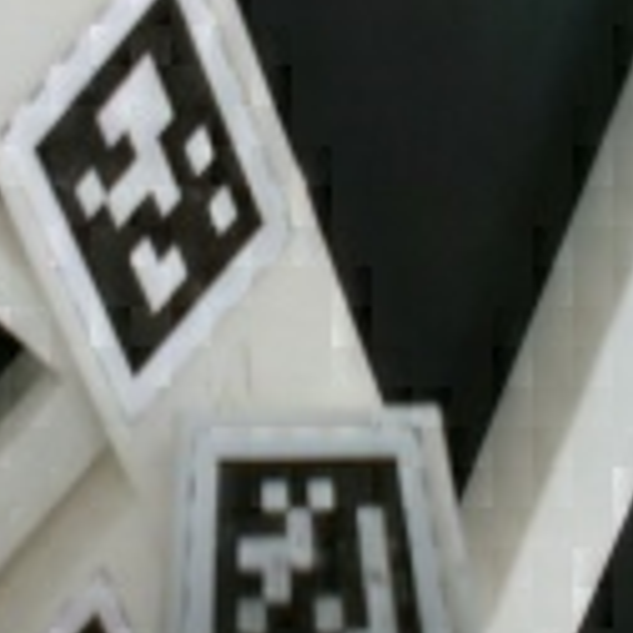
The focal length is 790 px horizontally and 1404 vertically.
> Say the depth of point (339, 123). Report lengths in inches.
7.8
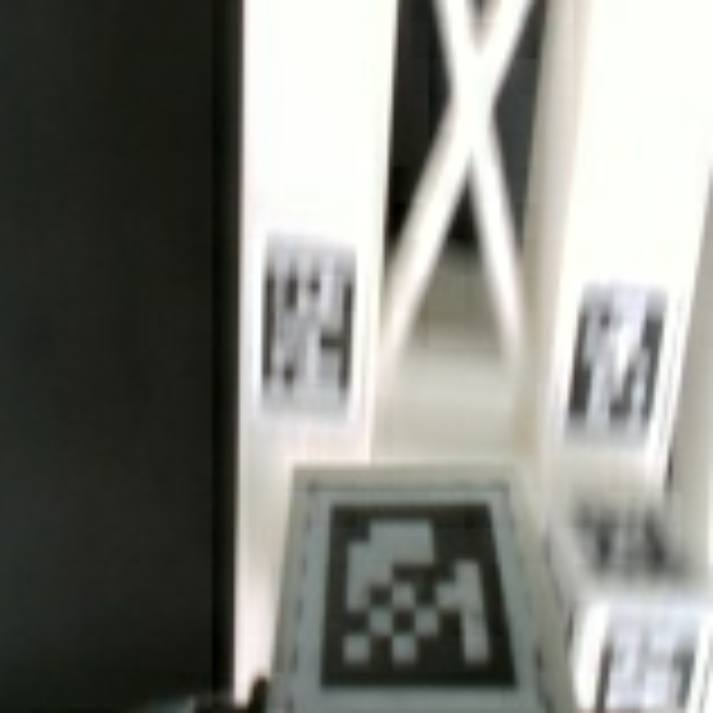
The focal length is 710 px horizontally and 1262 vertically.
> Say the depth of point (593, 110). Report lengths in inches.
6.1
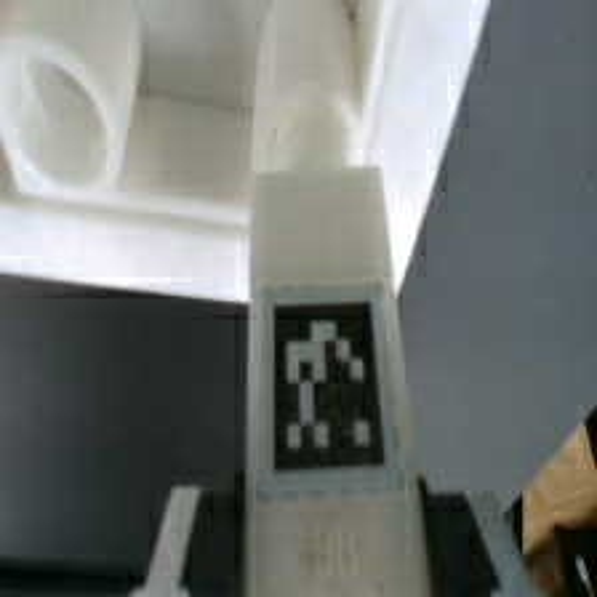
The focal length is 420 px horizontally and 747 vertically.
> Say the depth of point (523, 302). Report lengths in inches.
7.9
